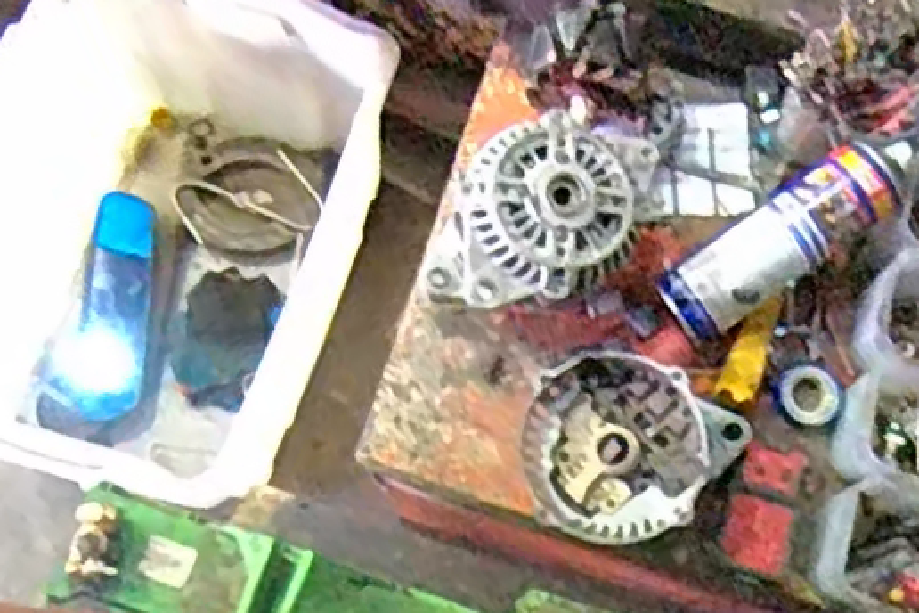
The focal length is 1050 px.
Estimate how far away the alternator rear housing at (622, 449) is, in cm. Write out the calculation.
Endpoints: (521, 440), (751, 440)
Actual span ≈ 17.7 cm
Span in pixels = 751 - 521 = 230 px
Distance from the camera = focal length * actual span / span in pixels = 1050 * 17.7 / 230 = 80.8 cm
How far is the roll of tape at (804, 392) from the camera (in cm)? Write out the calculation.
Endpoints: (774, 394), (844, 394)
Actual span ≈ 5.6 cm
Span in pixels = 844 - 774 = 70 px
Distance from the camera = focal length * actual span / span in pixels = 1050 * 5.6 / 70 = 84.0 cm
